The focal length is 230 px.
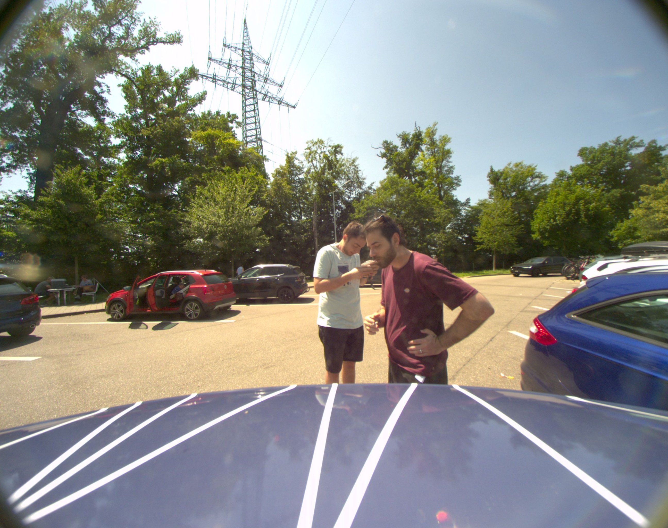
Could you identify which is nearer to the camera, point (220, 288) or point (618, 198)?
point (220, 288)

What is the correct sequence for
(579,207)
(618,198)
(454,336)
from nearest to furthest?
(454,336) < (579,207) < (618,198)

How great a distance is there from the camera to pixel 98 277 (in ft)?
59.9

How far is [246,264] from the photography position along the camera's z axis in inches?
880

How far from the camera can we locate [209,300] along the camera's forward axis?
22.9 ft

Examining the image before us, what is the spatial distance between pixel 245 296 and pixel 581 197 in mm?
33591

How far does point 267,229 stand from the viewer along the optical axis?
2569 cm

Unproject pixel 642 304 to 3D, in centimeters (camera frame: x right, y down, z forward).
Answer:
(182, 22, 139)

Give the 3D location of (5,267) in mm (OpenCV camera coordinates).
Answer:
(-20792, 46, 14773)

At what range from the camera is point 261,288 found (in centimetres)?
952

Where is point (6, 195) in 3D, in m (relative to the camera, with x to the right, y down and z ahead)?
(-24.88, -5.35, 17.75)

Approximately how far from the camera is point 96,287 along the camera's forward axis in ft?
35.8

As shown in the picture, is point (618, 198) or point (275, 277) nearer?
point (275, 277)

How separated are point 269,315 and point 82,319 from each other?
6633 millimetres

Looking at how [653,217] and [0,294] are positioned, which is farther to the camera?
[653,217]

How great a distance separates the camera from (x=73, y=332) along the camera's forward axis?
21.3 feet

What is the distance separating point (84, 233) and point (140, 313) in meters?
8.80

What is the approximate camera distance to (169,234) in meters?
20.9

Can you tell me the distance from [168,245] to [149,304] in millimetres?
18238

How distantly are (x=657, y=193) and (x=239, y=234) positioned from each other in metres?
26.2

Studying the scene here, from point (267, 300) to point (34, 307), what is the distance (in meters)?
5.95

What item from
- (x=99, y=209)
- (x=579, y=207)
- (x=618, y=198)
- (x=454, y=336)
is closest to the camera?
(x=454, y=336)

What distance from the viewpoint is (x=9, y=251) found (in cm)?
1540
